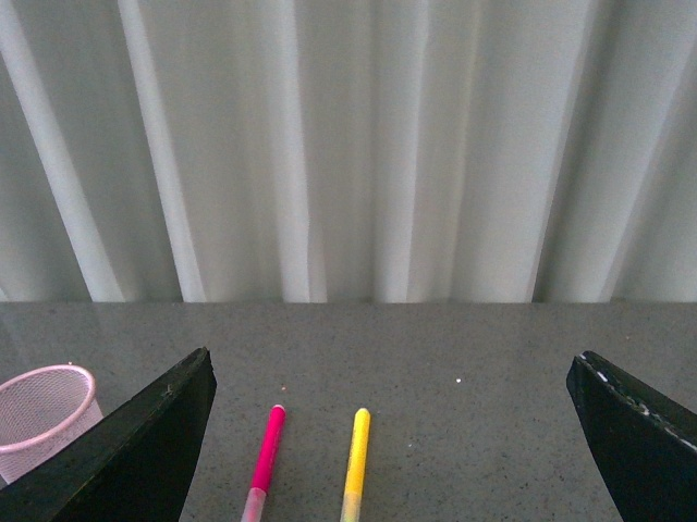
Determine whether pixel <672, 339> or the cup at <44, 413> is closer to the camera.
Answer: the cup at <44, 413>
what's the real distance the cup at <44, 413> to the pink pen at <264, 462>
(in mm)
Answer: 195 millimeters
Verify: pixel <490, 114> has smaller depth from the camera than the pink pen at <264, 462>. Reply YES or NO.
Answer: NO
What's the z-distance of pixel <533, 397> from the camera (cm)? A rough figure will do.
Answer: 47 centimeters
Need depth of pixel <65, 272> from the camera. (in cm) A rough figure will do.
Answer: 68 centimeters
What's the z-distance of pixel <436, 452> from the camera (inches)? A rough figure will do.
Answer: 16 inches
